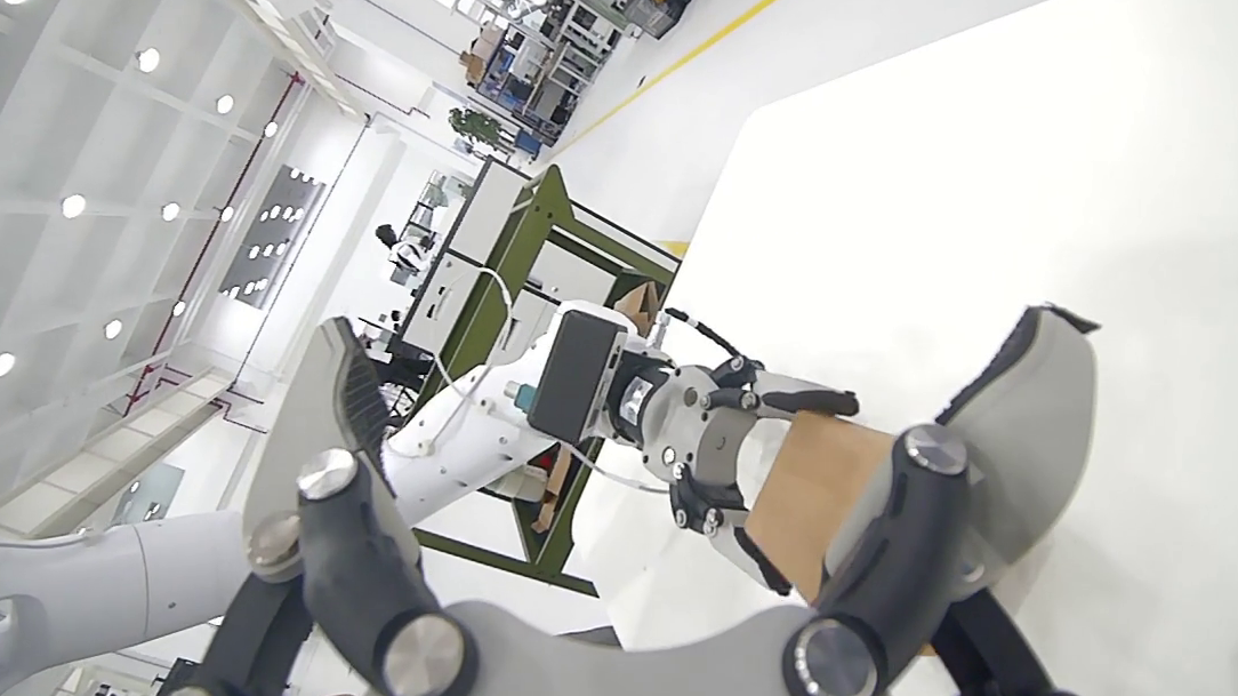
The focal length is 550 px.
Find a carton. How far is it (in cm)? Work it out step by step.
Location: (819, 482)
Edge pixels: (774, 566), (849, 422)
Apparent size = √((849 − 774)² + (566 − 422)²) = 162 px
Actual size ≈ 7.8 cm
Depth = focal length × actual size / apparent size = 550 × 7.8 / 162 = 26.5 cm
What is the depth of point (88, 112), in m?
3.35
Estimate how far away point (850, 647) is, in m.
0.06
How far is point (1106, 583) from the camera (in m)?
0.21
